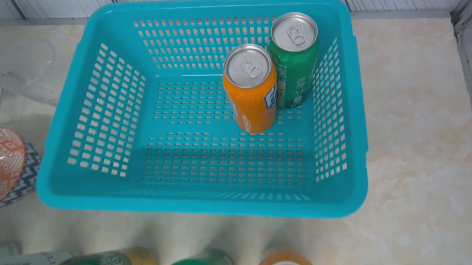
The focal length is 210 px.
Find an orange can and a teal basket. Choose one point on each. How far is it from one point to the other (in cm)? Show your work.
Orange can: at (248, 70), depth ≈ 23.0 cm
Teal basket: at (148, 144), depth ≈ 33.9 cm
Difference in the image plane ≈ 18.6 cm
Depth difference = 33.9 − 23.0 = 10.9 cm
Distance = √(difference in the image plane² + depth difference²) = √(18.6² + 10.9²) = 21.6 cm
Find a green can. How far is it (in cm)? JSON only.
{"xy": [294, 43], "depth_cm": 23.7}
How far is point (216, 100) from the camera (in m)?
0.353
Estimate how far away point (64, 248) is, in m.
0.303
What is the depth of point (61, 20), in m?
0.436
